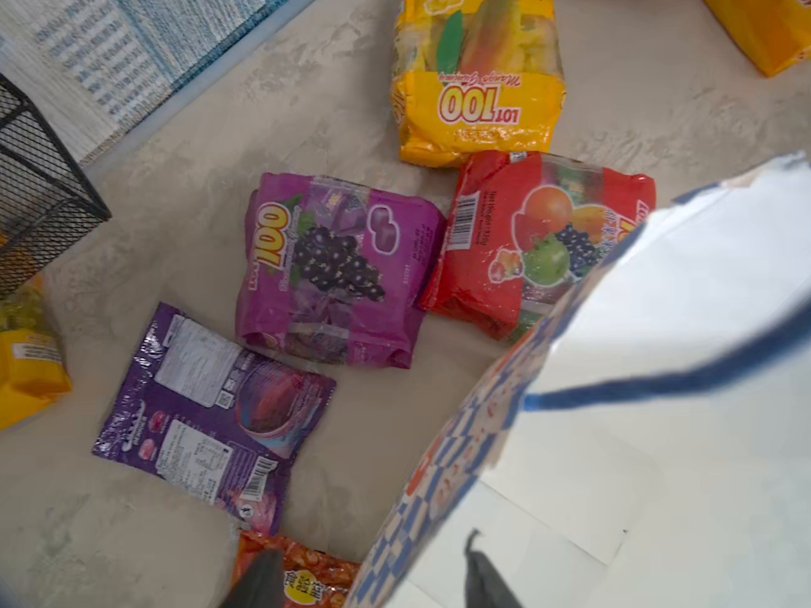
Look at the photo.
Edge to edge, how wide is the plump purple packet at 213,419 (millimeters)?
162mm
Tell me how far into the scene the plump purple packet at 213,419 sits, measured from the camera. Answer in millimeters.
347mm
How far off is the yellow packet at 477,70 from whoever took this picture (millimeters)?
347mm
